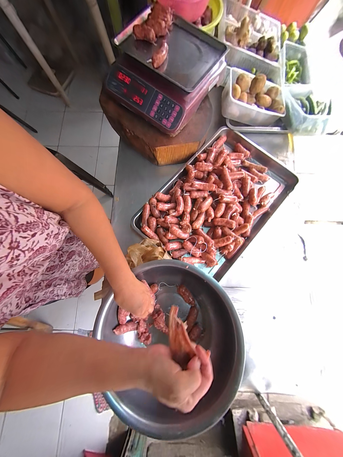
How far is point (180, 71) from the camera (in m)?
0.465
